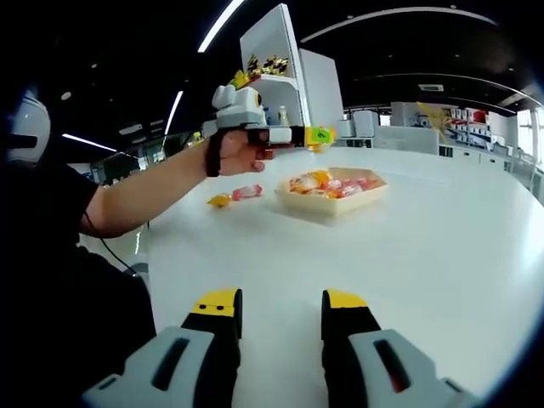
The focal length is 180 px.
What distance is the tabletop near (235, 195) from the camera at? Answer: 15.4 inches.
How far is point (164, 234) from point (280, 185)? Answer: 9.5 inches.
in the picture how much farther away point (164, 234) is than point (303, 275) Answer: 4.8 inches.
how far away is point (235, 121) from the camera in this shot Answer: 9.8 inches.
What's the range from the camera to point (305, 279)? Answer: 6.1 inches.
